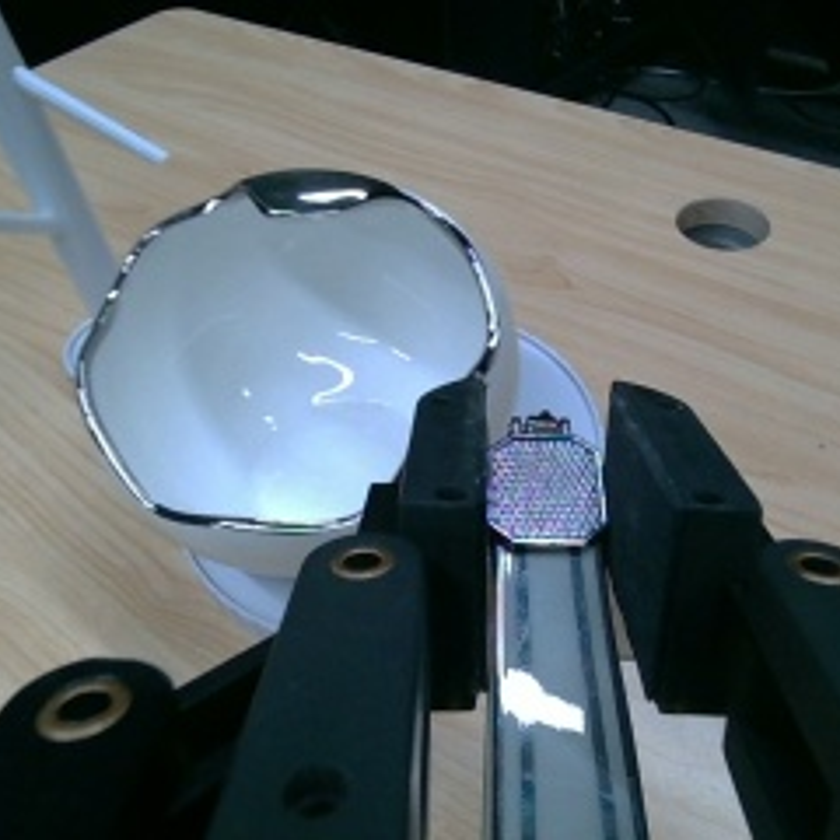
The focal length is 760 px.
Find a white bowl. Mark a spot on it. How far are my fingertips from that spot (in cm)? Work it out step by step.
Where the fingertips would meet: pixel (545, 464), depth ≈ 11.2 cm
White bowl: pixel (309, 299), depth ≈ 29.2 cm
Ahead = object depth - fingertip depth = 29.2 - 11.2 = 18.0 cm
Right of the fingertips ≈ -7.6 cm
Down from the fingertips ≈ -5.3 cm
Distance = √(ahead² + right² + down²) = √(18.0² + (-7.6)² + (-5.3)²) = 20.2 cm
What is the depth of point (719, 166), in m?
0.45
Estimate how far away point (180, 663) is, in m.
0.26
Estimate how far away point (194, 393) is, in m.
0.28
